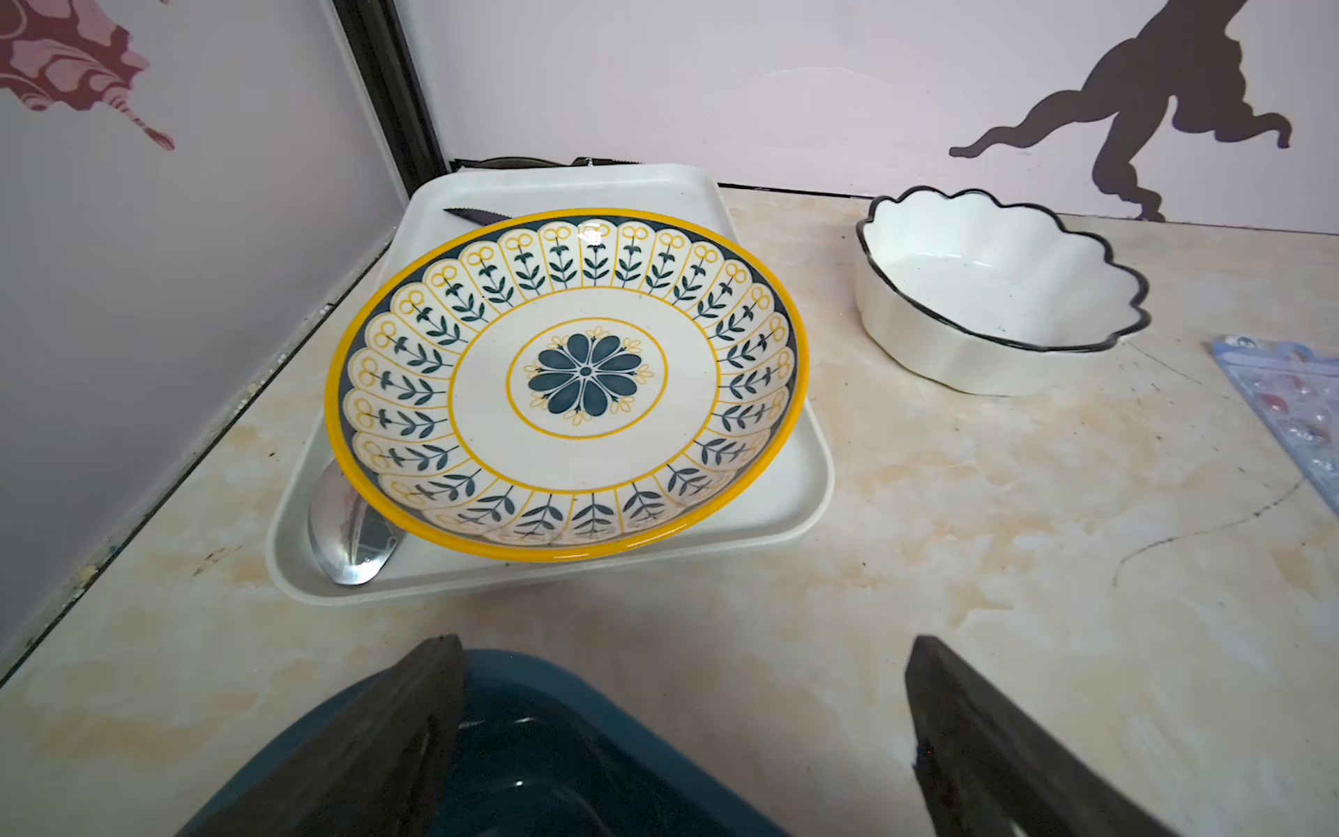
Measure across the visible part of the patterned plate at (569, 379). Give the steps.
Physical span ≈ 18.6 cm
Opposite edges: (326, 409), (806, 361)
Apparent span = √((806 − 326)² + (409 − 361)²) = 482 px
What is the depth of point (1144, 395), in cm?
24.7
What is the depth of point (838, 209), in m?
0.363
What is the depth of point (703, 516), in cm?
14.9
